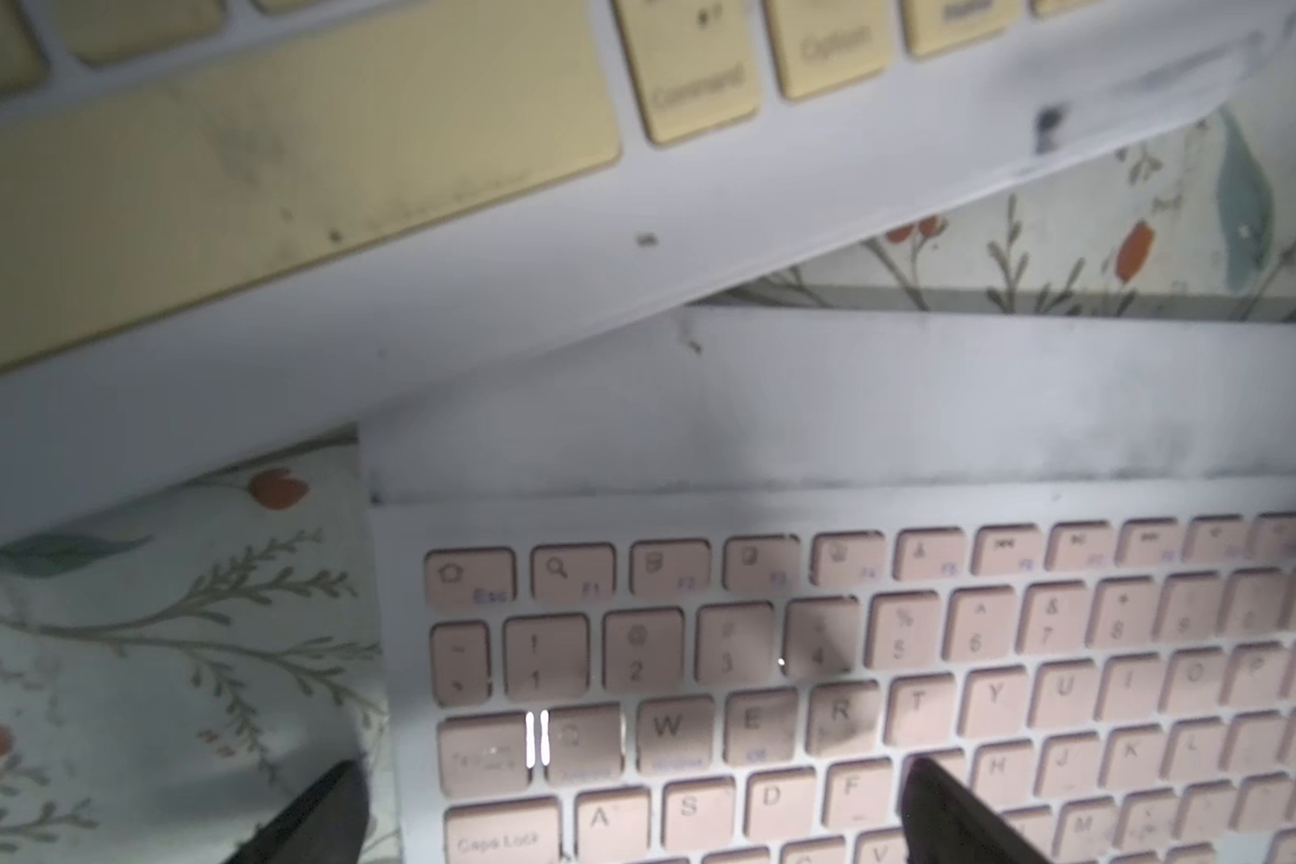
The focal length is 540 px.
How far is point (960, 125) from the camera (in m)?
0.07
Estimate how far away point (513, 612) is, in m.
0.10
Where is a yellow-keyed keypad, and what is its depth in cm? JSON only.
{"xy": [688, 38], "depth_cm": 6.0}
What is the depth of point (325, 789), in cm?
8.5
